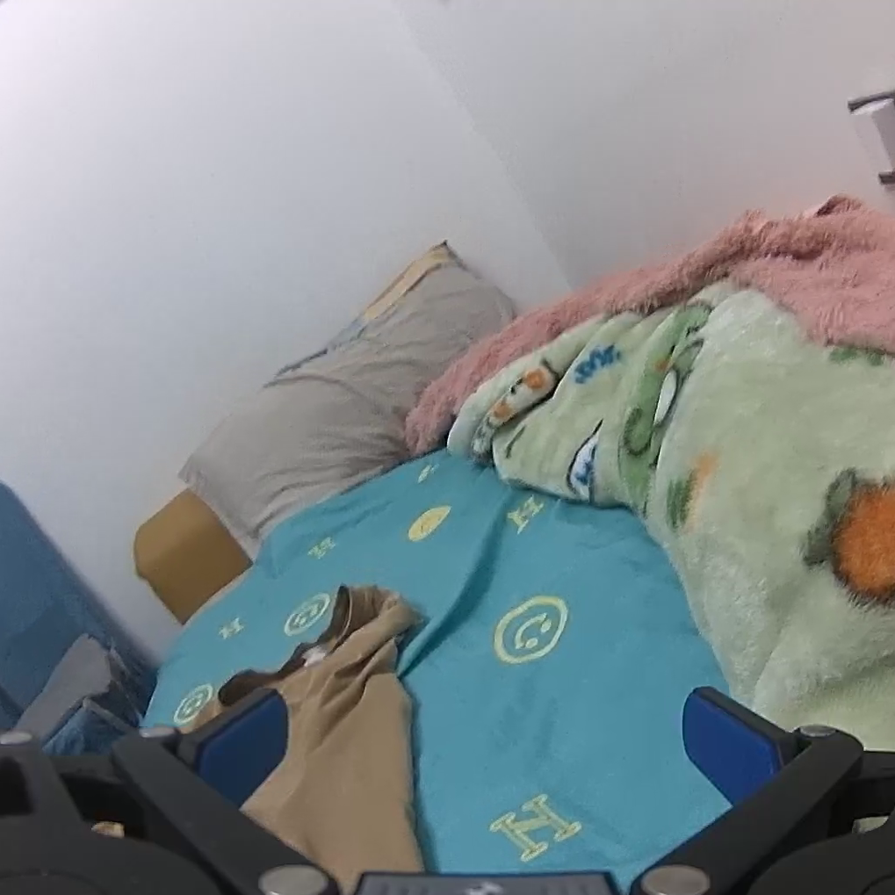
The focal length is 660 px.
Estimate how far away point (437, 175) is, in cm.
121.3
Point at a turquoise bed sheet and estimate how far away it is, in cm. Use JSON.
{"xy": [552, 663], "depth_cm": 50.7}
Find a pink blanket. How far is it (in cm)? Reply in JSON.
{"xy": [869, 278], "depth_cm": 31.2}
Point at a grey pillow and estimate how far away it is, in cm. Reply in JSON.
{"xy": [322, 425], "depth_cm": 111.1}
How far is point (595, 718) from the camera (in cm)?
43.0
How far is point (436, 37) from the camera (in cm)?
99.0
